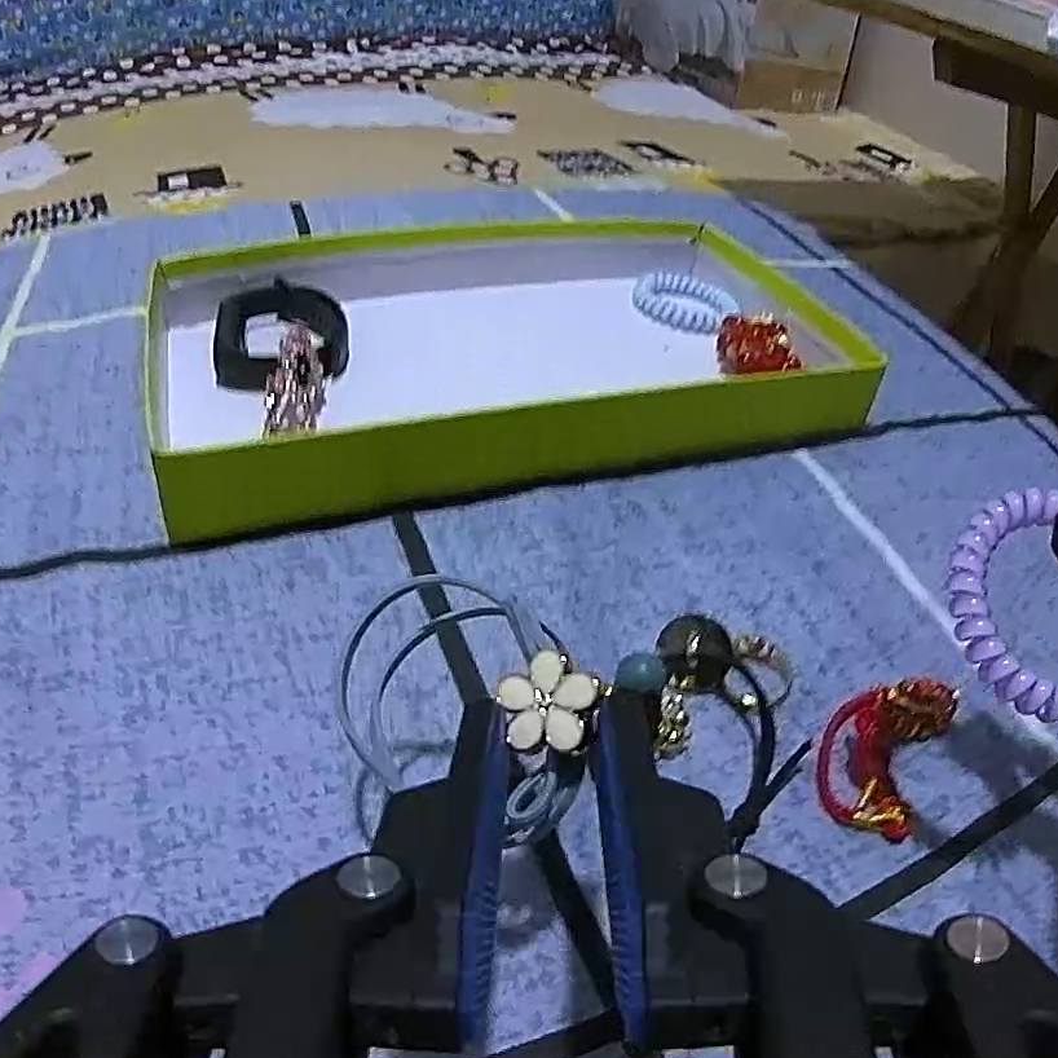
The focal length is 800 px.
**If the robot kept only the right half of the image, would the part of the green box located at (238,486) still be visible?
A: no
B: yes**
A

**If the green box located at (238,486) slid sideways at a constant speed, which way, left or right, would get it out of the photo later?
A: right
B: left**
A

